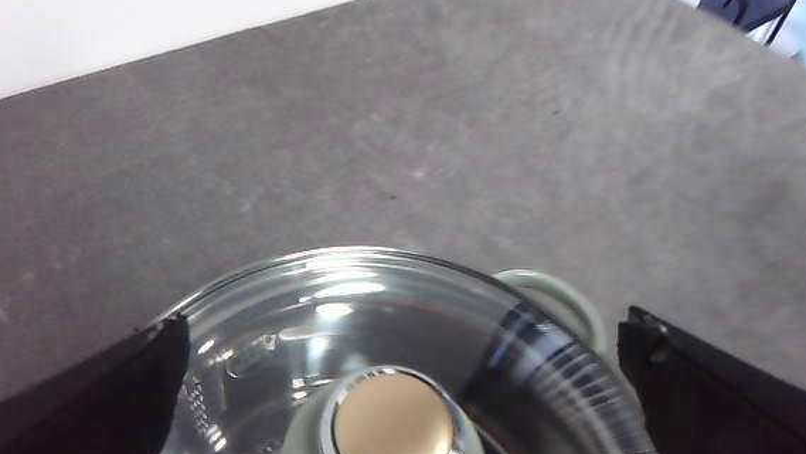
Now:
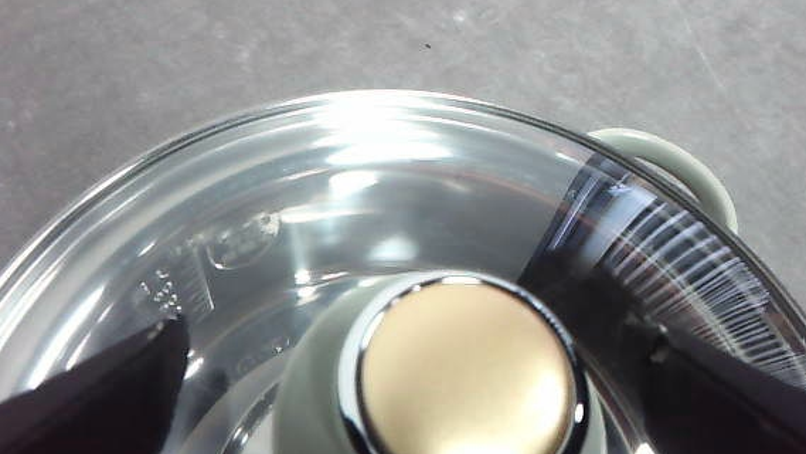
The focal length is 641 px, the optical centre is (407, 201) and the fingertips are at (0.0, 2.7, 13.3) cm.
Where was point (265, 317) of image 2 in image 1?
[264, 413]
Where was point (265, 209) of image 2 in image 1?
[268, 331]
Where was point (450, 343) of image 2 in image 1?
[383, 408]
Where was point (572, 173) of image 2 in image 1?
[485, 303]
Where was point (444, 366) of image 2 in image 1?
[380, 421]
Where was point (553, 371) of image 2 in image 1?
[442, 420]
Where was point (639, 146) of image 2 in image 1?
[535, 282]
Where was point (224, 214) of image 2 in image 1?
[239, 337]
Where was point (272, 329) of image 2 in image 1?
[270, 428]
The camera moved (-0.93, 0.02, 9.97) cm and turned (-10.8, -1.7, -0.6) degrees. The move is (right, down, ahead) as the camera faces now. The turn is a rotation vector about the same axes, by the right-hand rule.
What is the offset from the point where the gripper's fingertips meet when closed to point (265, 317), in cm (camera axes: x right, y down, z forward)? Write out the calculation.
Same point in image 1: (264, 413)
Lens distortion: small
With the camera's turn undone = (264, 413) rotated by (10.8, 1.7, 0.6) degrees = (288, 283)
Shift in y = 283 − 317 = -34 px
Pixels from centre = 283 − 201 = 82 px
Depth = (focal length × move down − pixels from centre × move ahead) ÷ shift = (641 × 0.02 − 82 × 9.97) ÷ (-34) = (12.82 − 817.54) ÷ (-34) = -804.72 ÷ (-34) = 23.7 cm
Right of the camera = (x − centre x) × depth ÷ focal length = (265 − 407) × 23.7 ÷ 641 = -5.3 cm
Down from the camera = (y − centre y) × depth ÷ focal length = (317 − 201) × 23.7 ÷ 641 = 4.3 cm
From the fingertips = (right, down, depth) − fingertips = (-5.3, 4.3, 23.7) − (0.0, 2.7, 13.3) = (-5.3, 1.6, 10.4) cm
Would closing now pinch that exact spot? no
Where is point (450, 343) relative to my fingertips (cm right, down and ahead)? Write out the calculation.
Same point in image 1: (383, 408)
Lens distortion: small
With the camera's turn undone = (383, 408) rotated by (10.8, 1.7, 0.6) degrees = (401, 281)
Shift in y = 281 − 343 = -62 px
Pixels from centre = 281 − 201 = 80 px
Depth = (focal length × move down − pixels from centre × move ahead) ÷ shift = (641 × 0.02 − 80 × 9.97) ÷ (-62) = (12.82 − 797.6) ÷ (-62) = -784.78 ÷ (-62) = 12.7 cm
Right of the camera = (x − centre x) × depth ÷ focal length = (450 − 407) × 12.7 ÷ 641 = 0.9 cm
Down from the camera = (y − centre y) × depth ÷ focal length = (343 − 201) × 12.7 ÷ 641 = 2.8 cm
From the fingertips = (right, down, depth) − fingertips = (0.9, 2.8, 12.7) − (0.0, 2.7, 13.3) = (0.9, 0.1, -0.6) cm
Would closing now pinch that exact spot? yes
